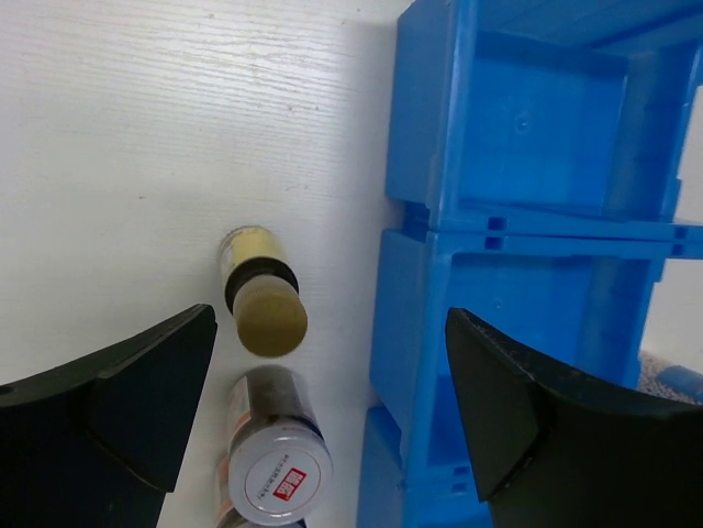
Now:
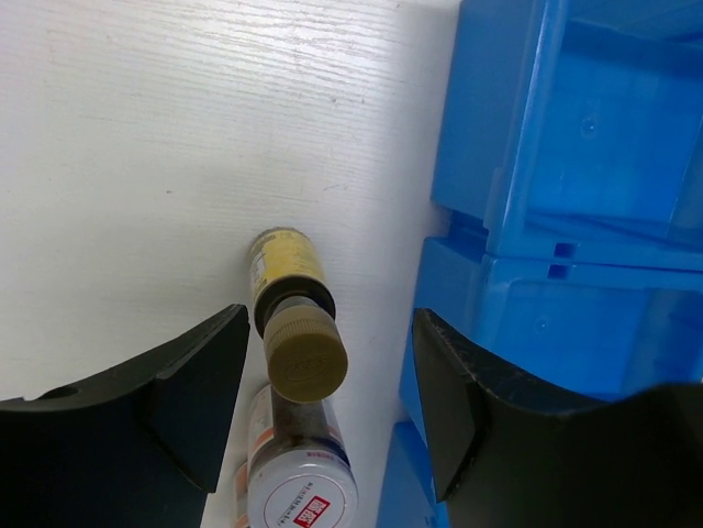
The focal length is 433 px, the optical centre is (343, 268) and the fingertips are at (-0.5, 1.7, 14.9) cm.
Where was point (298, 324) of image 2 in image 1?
[263, 290]
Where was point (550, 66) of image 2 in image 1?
[468, 64]
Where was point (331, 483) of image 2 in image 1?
[306, 454]
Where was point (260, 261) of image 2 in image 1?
[229, 252]
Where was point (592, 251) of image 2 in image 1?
[523, 223]
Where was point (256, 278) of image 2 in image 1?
[226, 267]
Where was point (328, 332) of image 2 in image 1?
[291, 296]
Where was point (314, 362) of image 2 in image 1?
[278, 320]
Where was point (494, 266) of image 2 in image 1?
[436, 241]
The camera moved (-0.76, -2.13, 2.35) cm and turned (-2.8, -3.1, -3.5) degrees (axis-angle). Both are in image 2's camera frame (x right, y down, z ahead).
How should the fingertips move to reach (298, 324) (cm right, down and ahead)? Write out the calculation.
Same point in image 1: (263, 290)
Lens distortion: small
With the camera's turn undone = (263, 290) rotated by (2.8, 3.1, 3.5) degrees = (287, 265)
Shift in y = 265 - 324 = -59 px
Pixels from centre = 265 - 268 = -3 px
Depth = (focal length × move down - pixels from centre × move ahead) / shift = (433 × (-2.13) - (-3) × 2.35) / (-59) = (-922.29 - (-7.05)) / (-59) = -915.24 / (-59) = 15.5 cm
Right of the camera = (x - centre x) × depth / focal length = (298 - 343) × 15.5 / 433 = -1.6 cm
Down from the camera = (y - centre y) × depth / focal length = (324 - 268) × 15.5 / 433 = 2.0 cm
From the fingertips = (right, down, depth) - fingertips = (-1.6, 2.0, 15.5) - (-0.5, 1.7, 14.9) = (-1.1, 0.3, 0.6) cm
If I closed now, would that point be between the fingertips? yes
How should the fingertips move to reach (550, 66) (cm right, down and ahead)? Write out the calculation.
Same point in image 1: (468, 64)
Lens distortion: small
With the camera's turn undone = (468, 64) rotated by (2.8, 3.1, 3.5) degrees = (511, 43)
Shift in x = 511 - 550 = -39 px
Pixels from centre = 511 - 343 = 168 px
Depth = (focal length × move right - pixels from centre × move ahead) / shift = (433 × (-0.76) - 168 × 2.35) / (-39) = (-329.08 - 394.8) / (-39) = -723.88 / (-39) = 18.6 cm
Right of the camera ≈ 9.0 cm
Down from the camera ≈ -8.8 cm
From the fingertips = (right, down, depth) - fingertips = (9.0, -8.8, 18.6) - (-0.5, 1.7, 14.9) = (9.5, -10.5, 3.7) cm
If I closed now, would that point be between the fingertips? no
